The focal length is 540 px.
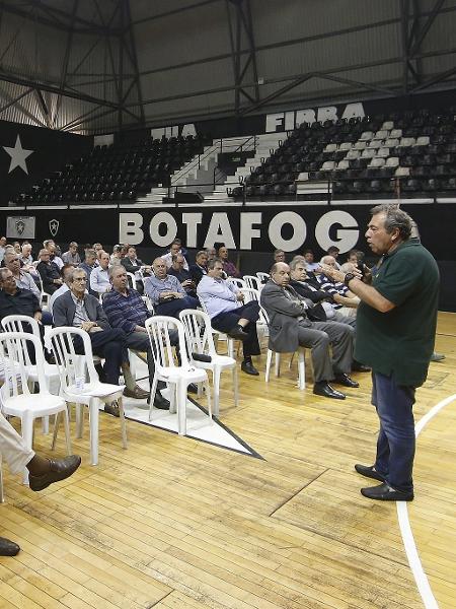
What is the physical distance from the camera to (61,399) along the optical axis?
3143 mm

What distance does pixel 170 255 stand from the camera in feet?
26.8

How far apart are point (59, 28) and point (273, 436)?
16.2 m

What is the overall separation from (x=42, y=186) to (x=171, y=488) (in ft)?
51.6

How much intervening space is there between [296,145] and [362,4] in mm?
3484

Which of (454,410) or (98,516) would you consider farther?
(454,410)

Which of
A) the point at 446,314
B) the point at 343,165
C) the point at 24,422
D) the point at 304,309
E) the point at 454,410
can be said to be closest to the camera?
the point at 24,422

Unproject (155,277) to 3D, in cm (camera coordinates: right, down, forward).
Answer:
(-78, -29, 580)

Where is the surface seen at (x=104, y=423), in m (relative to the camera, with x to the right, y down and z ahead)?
(-0.91, 0.88, 3.95)

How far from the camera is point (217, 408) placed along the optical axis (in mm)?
4180

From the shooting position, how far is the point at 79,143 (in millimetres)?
18125

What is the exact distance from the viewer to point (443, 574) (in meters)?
2.23

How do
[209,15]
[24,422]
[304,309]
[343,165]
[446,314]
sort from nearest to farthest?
[24,422] → [304,309] → [446,314] → [343,165] → [209,15]

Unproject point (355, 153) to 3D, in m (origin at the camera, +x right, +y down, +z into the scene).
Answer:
(2.78, -3.29, 11.75)

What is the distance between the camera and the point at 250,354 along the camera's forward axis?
18.3 feet

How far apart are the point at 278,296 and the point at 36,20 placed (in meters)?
14.5

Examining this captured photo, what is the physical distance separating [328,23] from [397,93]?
2525 mm

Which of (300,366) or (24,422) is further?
(300,366)

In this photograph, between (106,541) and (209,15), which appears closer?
(106,541)

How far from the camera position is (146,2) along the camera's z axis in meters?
15.6

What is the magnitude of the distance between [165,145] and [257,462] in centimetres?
1430

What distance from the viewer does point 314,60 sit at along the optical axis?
13672 mm

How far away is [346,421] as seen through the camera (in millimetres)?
4055
